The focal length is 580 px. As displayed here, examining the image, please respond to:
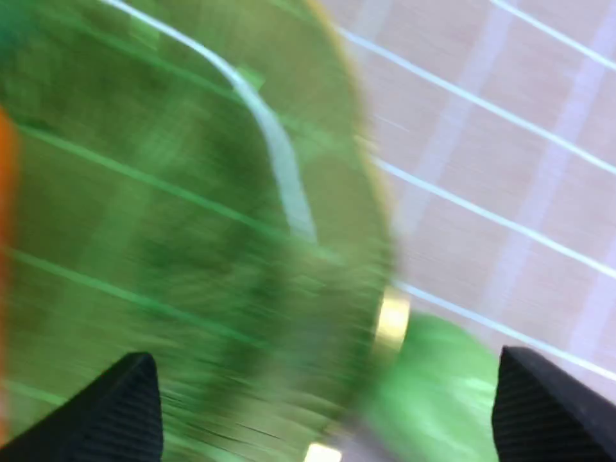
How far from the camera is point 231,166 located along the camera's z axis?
21.2cm

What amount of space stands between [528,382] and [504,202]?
0.492 feet

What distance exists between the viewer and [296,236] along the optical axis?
215 mm

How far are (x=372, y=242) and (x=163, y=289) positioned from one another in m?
0.079

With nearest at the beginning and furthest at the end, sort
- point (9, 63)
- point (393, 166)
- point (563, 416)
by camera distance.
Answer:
point (563, 416) → point (9, 63) → point (393, 166)

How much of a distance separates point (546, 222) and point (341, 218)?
9.0cm

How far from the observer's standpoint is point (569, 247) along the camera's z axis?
0.803 feet

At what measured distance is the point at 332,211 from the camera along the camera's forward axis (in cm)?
21.8

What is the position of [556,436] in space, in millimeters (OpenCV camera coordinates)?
(39, 33, 92)

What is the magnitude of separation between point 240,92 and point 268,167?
2.8 cm

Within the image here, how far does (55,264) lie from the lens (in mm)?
201

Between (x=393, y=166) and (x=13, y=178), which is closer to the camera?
(x=13, y=178)

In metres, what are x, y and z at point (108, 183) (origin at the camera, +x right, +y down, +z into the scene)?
(-0.070, -0.017, 0.206)

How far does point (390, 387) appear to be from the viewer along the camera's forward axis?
0.210 m

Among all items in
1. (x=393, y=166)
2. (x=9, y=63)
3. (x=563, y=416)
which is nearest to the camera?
(x=563, y=416)

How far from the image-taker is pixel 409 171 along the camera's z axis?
0.232 meters

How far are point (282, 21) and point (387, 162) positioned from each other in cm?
6.6

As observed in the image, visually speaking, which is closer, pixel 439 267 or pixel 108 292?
pixel 108 292

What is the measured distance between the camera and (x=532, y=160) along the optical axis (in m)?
0.243

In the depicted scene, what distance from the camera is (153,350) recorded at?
20.7 cm

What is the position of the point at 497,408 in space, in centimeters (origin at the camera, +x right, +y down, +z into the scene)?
(3.8, 3.6, 11.8)

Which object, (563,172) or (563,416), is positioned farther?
(563,172)
